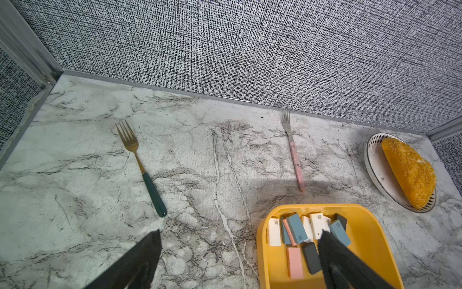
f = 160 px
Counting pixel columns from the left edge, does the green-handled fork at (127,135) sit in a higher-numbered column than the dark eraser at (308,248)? no
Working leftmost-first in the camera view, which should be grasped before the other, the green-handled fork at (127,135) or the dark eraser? the green-handled fork
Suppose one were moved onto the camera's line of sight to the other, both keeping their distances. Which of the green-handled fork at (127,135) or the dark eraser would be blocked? the green-handled fork
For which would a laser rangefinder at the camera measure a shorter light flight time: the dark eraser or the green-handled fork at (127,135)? the dark eraser
